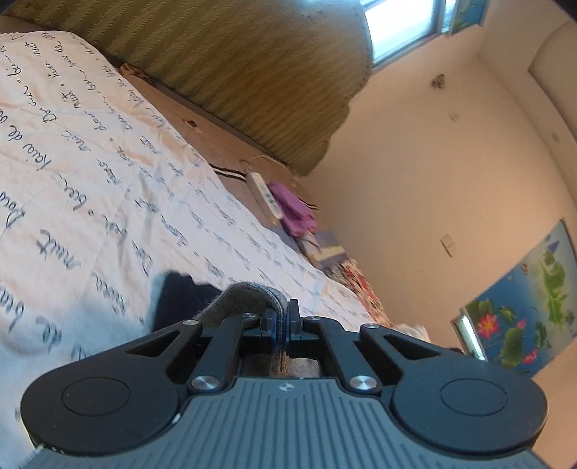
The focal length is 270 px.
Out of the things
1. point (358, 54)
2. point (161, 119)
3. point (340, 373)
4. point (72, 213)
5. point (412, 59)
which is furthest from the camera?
point (412, 59)

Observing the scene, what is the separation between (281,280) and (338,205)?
5.698 ft

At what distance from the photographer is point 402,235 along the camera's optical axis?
78.71 inches

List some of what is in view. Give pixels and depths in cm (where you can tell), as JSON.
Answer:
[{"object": "grey knitted garment", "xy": [245, 295]}, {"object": "white remote", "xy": [265, 196], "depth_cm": 82.4}, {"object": "green padded headboard", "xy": [234, 65], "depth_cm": 74.7}, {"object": "dark navy folded cloth", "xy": [180, 299], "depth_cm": 26.3}, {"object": "purple garment", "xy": [294, 209], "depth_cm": 93.3}]

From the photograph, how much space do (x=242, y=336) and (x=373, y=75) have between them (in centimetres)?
182.9

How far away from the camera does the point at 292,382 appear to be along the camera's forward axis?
61 millimetres

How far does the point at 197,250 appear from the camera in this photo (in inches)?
13.34

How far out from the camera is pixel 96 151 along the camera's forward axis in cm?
25.1

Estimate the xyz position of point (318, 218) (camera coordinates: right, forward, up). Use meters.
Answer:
(0.203, 1.589, 0.147)

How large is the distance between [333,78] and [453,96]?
1.56 m

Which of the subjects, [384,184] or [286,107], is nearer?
[286,107]

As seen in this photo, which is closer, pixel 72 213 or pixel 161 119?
pixel 72 213

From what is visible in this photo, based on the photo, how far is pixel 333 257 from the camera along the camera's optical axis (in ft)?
4.38

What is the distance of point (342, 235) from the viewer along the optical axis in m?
2.13

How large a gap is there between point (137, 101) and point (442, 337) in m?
2.44

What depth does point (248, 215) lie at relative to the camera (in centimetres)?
54.8

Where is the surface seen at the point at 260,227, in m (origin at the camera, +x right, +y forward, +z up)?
(-0.051, 0.566, 0.033)

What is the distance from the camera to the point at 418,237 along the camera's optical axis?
1.96 meters
